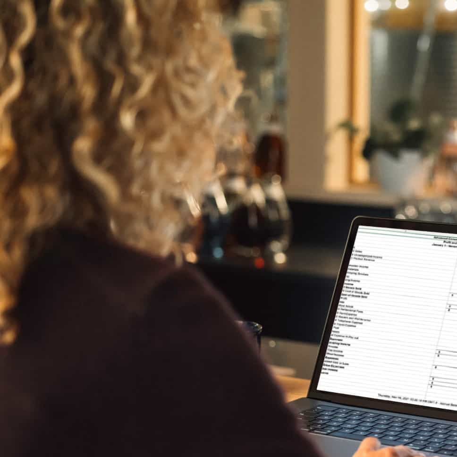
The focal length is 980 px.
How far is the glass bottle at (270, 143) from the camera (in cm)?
310.2
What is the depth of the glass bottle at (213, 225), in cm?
287.9
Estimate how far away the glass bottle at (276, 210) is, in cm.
284.6
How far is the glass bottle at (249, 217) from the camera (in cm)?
283.6
